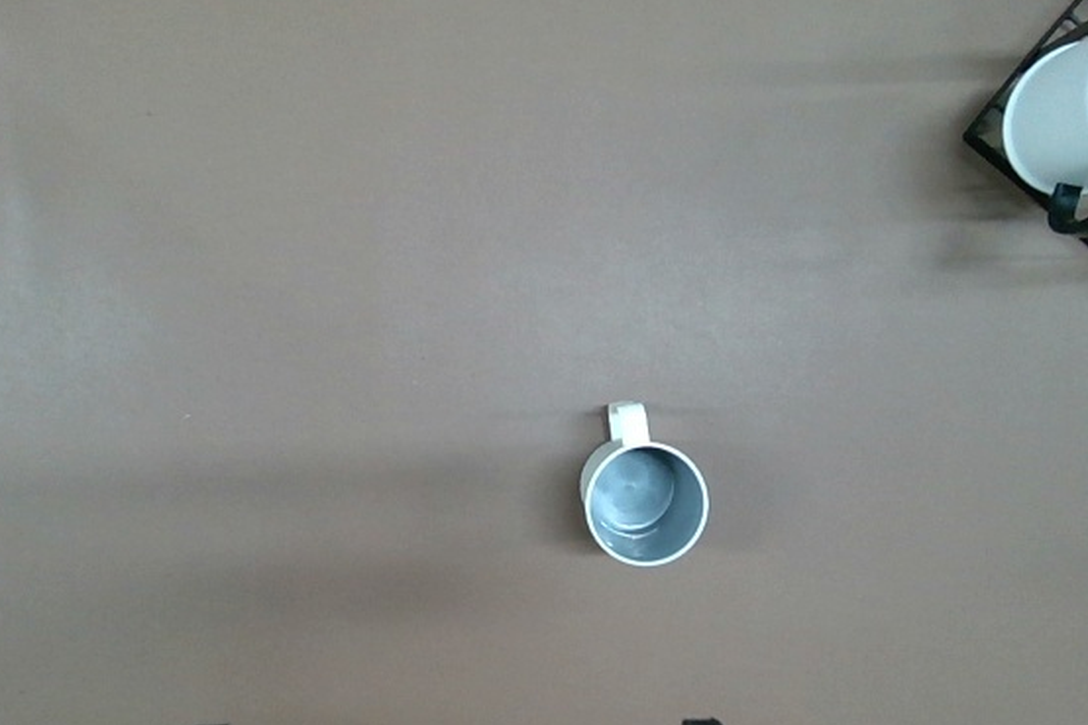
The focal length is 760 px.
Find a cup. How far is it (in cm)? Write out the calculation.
Location: (1067, 111)
Edge pixels: (1068, 46), (1068, 232)
Size in the image = 232 − 46 = 186 px
True size ≈ 10.9 cm
Distance from the camera = focal length × true size ÷ size in the image = 760 × 10.9 ÷ 186 = 44.5 cm
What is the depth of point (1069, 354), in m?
0.577
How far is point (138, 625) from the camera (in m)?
0.622
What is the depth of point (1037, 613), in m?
0.600
